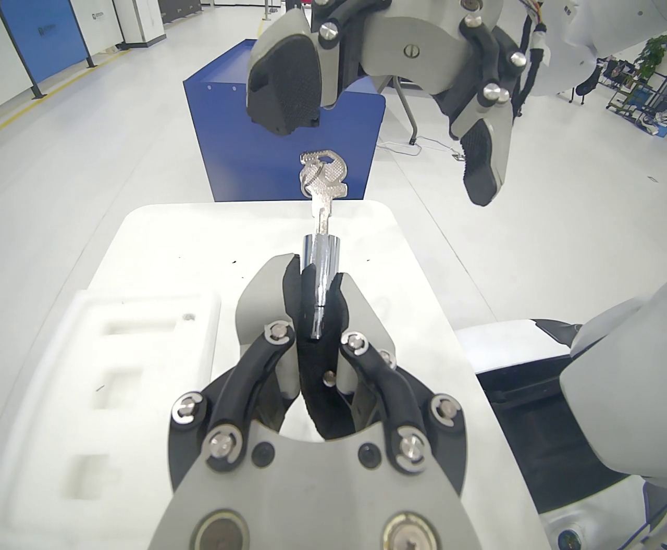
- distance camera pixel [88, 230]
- 1.311 m
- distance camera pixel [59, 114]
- 2.277 m
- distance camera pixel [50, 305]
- 1.011 m
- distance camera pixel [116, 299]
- 0.363 m
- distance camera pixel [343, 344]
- 0.088 m
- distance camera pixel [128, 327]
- 0.341 m
